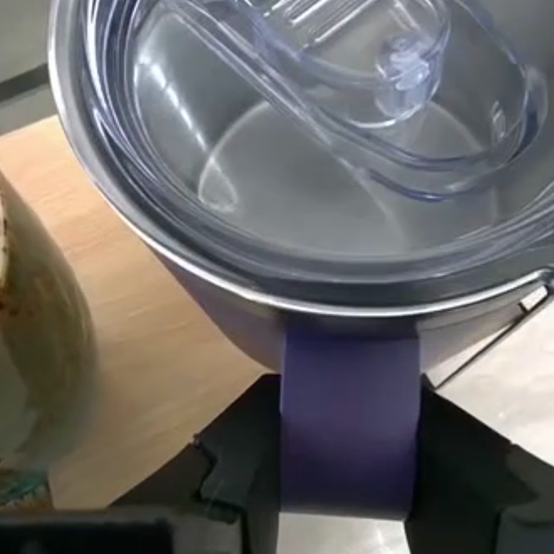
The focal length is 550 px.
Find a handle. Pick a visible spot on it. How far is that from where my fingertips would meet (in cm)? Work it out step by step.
Where the fingertips would meet: at (333, 400), depth ≈ 11.0 cm
Handle: at (351, 375), depth ≈ 8.0 cm
Ahead = object depth - fingertip depth = 8.0 - 11.0 = -3.0 cm
Right of the fingertips ≈ 0.0 cm
Down from the fingertips ≈ -0.9 cm
Distance = sqrt(ahead^2 + right^2 + down^2) = sqrt((-3.0)^2 + 0.0^2 + (-0.9)^2) = 3.1 cm
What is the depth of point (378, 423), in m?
0.08
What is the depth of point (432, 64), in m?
0.12
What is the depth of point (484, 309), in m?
0.07
